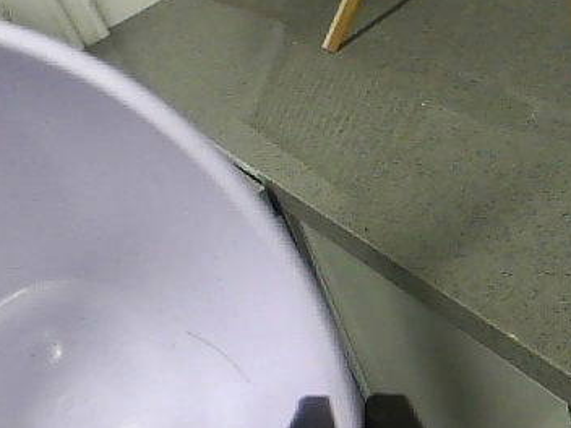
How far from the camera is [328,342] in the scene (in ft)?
0.414

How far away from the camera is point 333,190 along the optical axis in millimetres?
828

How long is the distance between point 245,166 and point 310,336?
800mm

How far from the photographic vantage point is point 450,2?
1.067 m

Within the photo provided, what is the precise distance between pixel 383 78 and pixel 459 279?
1.236ft

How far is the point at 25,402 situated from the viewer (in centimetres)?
17.6

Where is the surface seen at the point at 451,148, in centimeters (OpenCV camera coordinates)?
(17.0, -6.8, 81.5)

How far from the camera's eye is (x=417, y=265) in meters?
0.698

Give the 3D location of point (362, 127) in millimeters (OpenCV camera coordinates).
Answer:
(87, -97, 901)

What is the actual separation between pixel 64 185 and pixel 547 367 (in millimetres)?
496

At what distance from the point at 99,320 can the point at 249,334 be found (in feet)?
0.123

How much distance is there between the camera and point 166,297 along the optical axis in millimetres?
167

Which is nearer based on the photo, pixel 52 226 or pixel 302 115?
pixel 52 226

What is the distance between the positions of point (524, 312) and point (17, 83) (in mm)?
539

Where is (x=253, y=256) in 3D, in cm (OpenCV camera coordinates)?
(-0.6, 0.8, 14.4)

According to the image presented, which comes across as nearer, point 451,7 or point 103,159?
point 103,159

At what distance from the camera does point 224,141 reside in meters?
0.975

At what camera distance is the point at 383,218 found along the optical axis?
2.510ft

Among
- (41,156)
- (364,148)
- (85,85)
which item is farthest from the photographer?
(364,148)

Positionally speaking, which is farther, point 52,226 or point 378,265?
point 378,265

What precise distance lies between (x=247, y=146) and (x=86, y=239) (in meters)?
0.790

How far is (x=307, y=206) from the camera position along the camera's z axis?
829 mm

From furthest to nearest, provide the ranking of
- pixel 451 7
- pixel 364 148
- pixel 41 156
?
1. pixel 451 7
2. pixel 364 148
3. pixel 41 156
